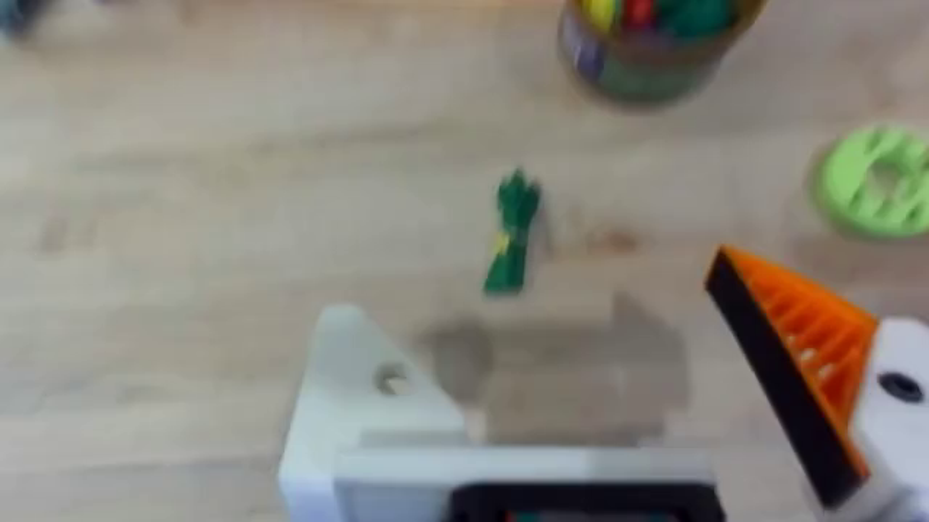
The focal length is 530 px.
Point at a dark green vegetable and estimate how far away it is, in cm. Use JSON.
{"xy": [508, 251], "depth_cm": 41.7}
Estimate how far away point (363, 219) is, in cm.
46.1
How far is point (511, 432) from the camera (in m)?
0.400
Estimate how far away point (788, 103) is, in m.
0.449
